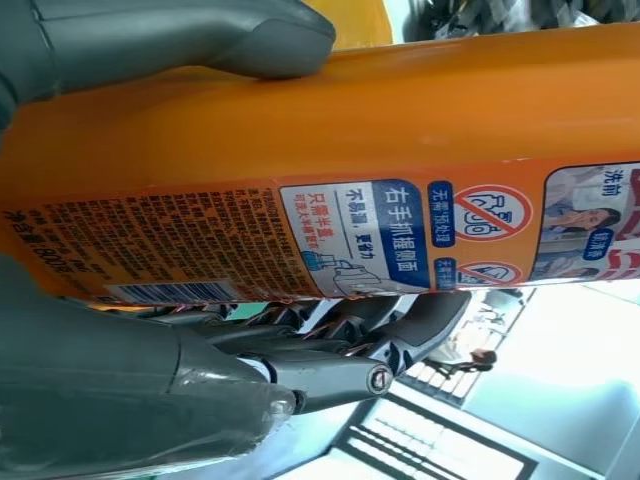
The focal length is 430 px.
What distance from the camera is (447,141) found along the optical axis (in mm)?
89

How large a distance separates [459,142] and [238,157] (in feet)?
0.156

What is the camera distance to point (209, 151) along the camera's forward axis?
0.096 meters

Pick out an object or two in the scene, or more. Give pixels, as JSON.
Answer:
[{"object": "bottle", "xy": [436, 129]}]

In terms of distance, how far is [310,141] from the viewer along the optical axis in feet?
0.302

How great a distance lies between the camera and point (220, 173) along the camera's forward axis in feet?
0.317

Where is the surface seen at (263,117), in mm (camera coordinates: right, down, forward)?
(-12, -26, 94)

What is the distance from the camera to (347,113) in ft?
0.296

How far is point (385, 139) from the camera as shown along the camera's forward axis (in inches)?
3.51

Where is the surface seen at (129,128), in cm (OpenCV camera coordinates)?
(-4.3, -2.5, 9.9)

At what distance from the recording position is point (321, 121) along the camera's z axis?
9.1cm

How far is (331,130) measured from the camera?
0.091m
